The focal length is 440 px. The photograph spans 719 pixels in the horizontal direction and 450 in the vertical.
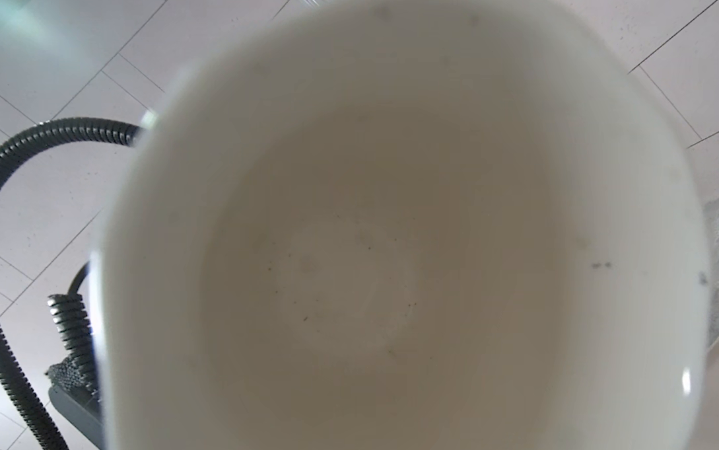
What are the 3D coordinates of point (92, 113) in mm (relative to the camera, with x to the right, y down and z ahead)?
(-400, -149, 817)

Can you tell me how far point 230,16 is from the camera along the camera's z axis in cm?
87.5

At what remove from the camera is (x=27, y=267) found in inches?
29.67

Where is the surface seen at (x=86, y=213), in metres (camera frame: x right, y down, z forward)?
(-0.405, -0.005, 0.780)

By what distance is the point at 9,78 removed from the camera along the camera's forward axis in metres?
0.81

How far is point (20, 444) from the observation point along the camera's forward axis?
68.9 centimetres

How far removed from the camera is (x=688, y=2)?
1.476 ft

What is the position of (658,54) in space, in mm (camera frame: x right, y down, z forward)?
(348, -183, 505)

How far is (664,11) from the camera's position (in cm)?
47.4

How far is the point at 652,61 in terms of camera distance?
1.686 ft

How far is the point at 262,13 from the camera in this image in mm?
883

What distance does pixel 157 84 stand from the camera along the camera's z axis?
0.84 metres
